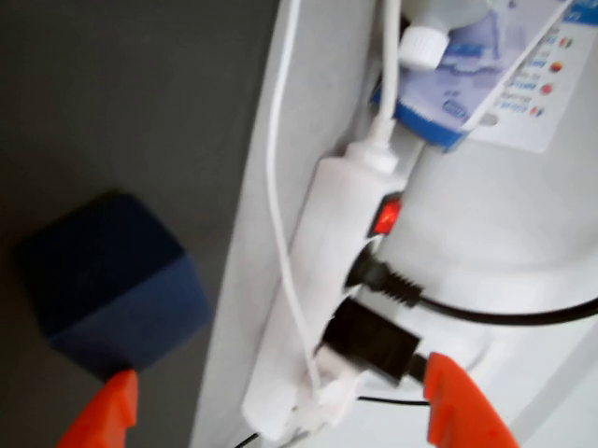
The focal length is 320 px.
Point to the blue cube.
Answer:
[112,280]

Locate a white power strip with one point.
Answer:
[322, 299]

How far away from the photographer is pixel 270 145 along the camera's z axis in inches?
7.32

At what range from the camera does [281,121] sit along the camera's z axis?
18.7 centimetres

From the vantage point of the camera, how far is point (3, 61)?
8.9cm

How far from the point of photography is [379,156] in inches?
8.65
